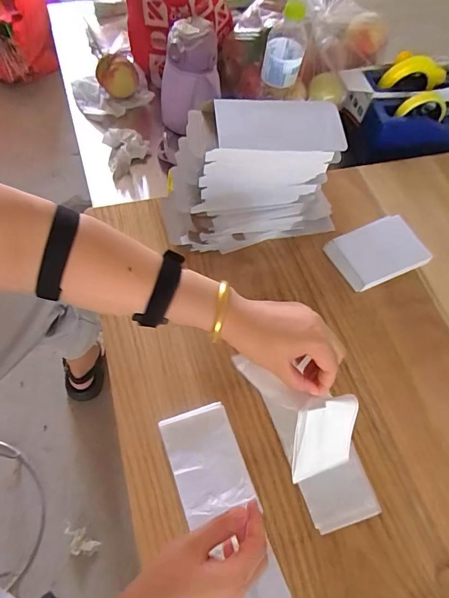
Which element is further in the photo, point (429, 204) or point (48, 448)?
point (48, 448)

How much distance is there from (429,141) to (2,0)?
189.3 centimetres

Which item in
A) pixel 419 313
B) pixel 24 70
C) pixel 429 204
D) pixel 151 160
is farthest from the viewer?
pixel 24 70

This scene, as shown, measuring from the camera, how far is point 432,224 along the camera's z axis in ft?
2.295

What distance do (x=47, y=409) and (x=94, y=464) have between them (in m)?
0.184

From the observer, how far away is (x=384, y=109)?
0.791 m

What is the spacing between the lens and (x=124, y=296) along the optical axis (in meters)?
0.371

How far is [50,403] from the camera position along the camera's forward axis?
3.193 feet

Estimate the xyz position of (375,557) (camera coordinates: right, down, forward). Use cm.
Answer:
(16.7, 28.9, 43.9)

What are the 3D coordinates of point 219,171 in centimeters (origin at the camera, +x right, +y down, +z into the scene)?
(-0.7, -15.4, 49.6)

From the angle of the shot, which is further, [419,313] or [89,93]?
[89,93]

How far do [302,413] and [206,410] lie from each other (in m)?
0.126

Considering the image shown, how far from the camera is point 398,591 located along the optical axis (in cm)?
42.8

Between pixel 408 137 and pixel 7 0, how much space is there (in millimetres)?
1840

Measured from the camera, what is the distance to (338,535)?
17.37 inches

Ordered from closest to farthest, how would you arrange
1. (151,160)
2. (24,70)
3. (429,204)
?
(429,204) → (151,160) → (24,70)

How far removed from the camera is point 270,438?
0.488 m

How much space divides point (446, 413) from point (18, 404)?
3.013ft

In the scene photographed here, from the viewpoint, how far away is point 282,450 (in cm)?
48.5

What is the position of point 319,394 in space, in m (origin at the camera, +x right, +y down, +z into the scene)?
(0.101, 0.103, 0.426)

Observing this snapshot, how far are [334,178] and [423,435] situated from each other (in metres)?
0.451

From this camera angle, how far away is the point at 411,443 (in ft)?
1.677

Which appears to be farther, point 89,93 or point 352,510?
point 89,93
